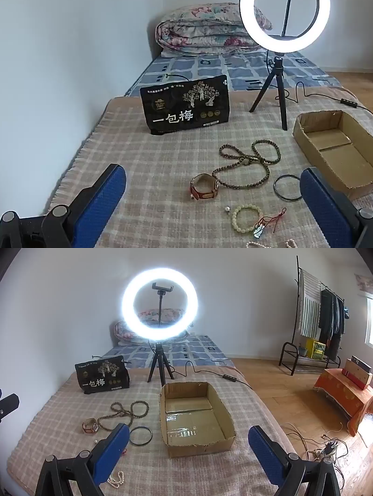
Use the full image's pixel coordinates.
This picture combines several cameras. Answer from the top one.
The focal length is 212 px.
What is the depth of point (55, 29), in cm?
41.3
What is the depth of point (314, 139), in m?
0.511
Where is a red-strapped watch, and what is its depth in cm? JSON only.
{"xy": [205, 186], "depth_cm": 41.4}
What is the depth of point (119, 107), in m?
0.727
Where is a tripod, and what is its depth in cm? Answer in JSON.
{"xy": [278, 73], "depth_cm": 57.0}
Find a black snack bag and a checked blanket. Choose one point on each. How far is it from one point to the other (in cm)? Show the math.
Black snack bag: pixel (186, 105), depth ≈ 57.4 cm
Checked blanket: pixel (148, 237), depth ≈ 31.1 cm
Gap across the image ≈ 24.2 cm
Depth gap = 57.4 - 31.1 = 26.3 cm
Straight-line distance = √(gap across the image² + depth gap²) = √(24.2² + 26.3²) = 35.7 cm
